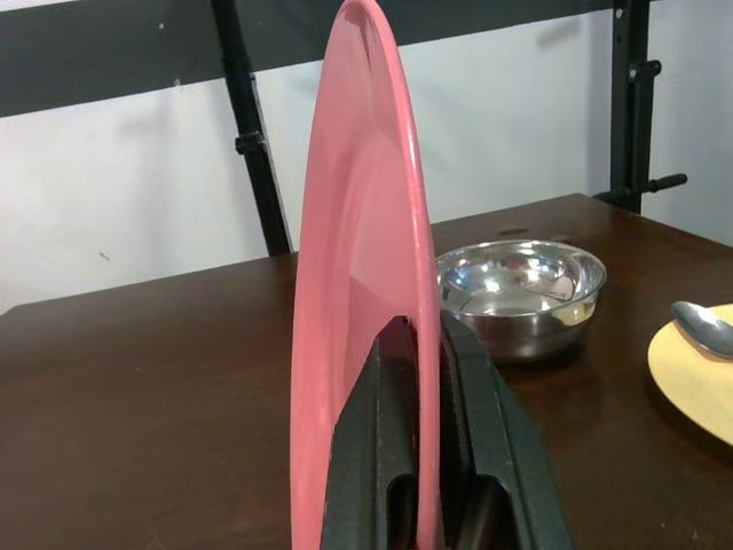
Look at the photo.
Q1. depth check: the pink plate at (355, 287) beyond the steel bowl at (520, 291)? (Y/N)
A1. N

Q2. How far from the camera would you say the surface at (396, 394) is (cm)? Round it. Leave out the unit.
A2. 8

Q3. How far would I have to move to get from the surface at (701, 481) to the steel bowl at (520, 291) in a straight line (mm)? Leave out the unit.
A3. 196

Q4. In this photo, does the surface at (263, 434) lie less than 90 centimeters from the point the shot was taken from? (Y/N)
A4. Y

